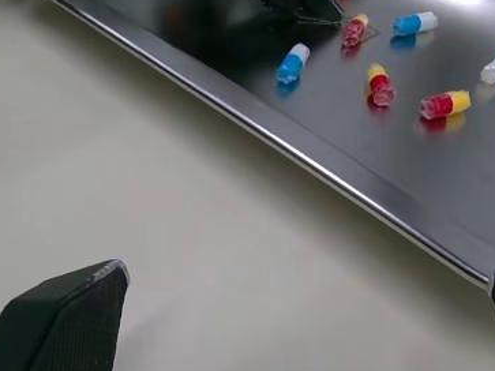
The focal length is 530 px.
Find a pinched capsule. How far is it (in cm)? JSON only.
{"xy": [447, 104], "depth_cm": 19.4}
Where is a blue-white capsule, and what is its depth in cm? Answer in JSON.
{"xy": [289, 70], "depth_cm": 20.5}
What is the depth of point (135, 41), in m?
0.18
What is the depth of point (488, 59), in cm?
22.9
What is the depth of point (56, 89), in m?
0.20
